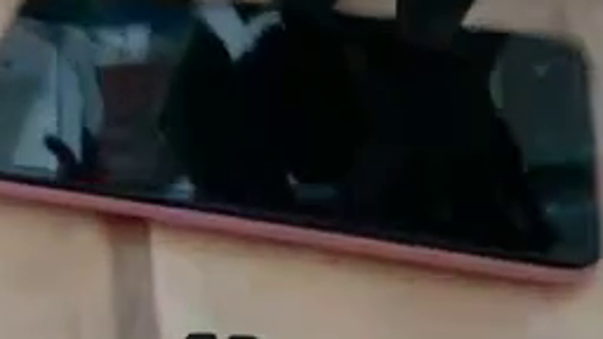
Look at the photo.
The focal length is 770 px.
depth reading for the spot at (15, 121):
19.1 cm
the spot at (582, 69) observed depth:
22.0 cm
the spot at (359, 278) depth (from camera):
17.5 cm
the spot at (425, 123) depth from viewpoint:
20.3 cm
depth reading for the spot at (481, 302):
17.5 cm
